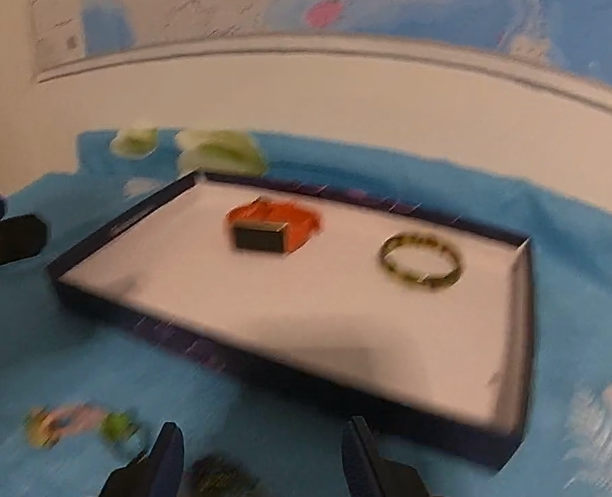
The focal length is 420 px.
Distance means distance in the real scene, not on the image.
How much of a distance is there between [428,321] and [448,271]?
60 millimetres

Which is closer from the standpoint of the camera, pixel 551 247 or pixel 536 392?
pixel 536 392

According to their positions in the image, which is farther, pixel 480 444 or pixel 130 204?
pixel 130 204

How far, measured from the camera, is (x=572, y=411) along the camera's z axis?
0.182m

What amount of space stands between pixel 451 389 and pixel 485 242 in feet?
0.457

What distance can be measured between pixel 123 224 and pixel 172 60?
25.1cm

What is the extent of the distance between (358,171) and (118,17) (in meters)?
0.367

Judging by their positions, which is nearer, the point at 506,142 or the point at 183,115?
the point at 506,142

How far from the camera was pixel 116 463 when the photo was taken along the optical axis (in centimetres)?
15.8

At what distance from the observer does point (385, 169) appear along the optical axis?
0.382 m

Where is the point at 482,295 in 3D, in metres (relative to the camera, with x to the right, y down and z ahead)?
(0.122, 0.028, 0.269)

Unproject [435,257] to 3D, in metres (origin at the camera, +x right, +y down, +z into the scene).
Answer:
(0.097, 0.004, 0.305)

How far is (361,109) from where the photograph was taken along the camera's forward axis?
38.9 cm

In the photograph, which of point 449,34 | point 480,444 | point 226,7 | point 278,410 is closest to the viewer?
point 480,444

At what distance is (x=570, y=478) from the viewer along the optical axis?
148 mm

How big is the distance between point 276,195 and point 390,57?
0.168m

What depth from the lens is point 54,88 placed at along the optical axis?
0.553 metres

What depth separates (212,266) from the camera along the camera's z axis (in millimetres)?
293

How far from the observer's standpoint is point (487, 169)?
1.172 feet

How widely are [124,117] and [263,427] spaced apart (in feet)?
1.605

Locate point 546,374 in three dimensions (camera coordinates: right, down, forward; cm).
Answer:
(14.2, 6.5, 20.6)

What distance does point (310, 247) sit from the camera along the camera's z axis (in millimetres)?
313

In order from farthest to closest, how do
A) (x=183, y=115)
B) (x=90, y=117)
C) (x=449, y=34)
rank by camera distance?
1. (x=90, y=117)
2. (x=183, y=115)
3. (x=449, y=34)
